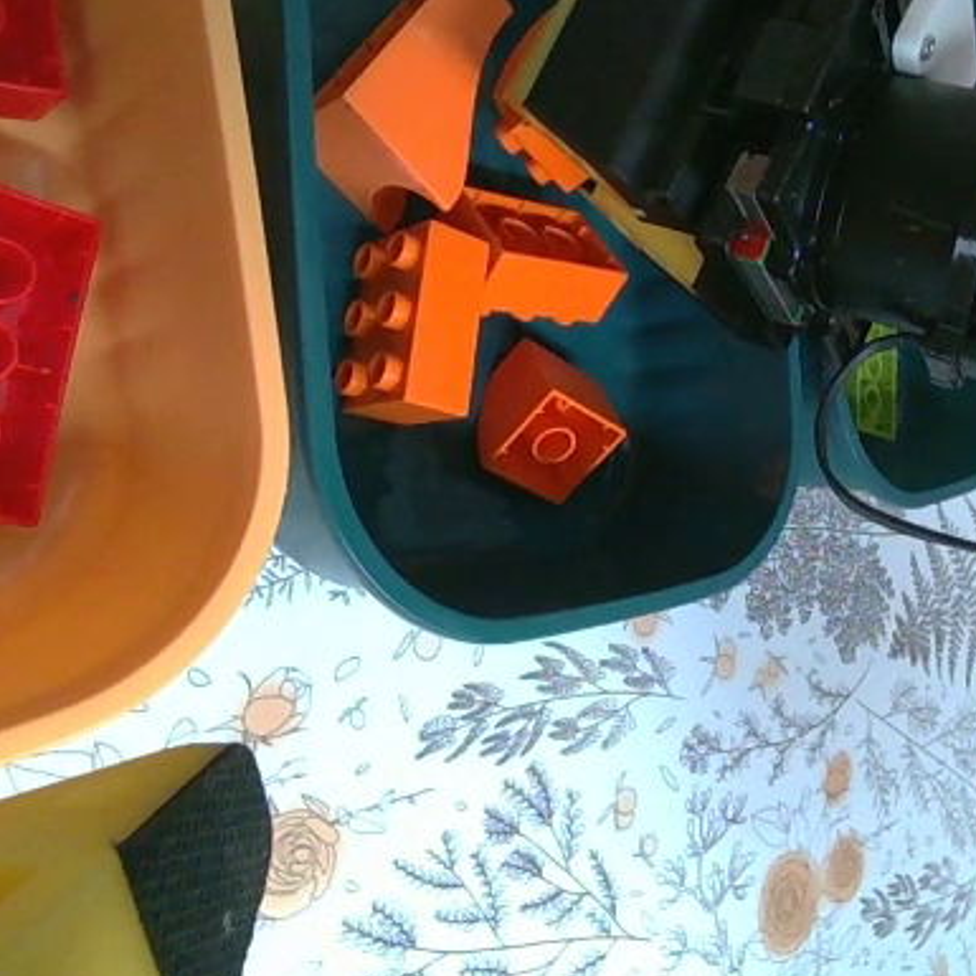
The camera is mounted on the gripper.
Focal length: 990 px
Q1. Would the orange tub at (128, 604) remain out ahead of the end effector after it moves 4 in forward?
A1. nope

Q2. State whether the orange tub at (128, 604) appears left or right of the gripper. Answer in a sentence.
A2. The orange tub at (128, 604) is positioned to the gripper's left.

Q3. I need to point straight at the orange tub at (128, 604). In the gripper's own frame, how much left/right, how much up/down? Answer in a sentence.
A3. The alignment correction needed for the orange tub at (128, 604) in the gripper frame is 3.6 in left and 1.4 in down.

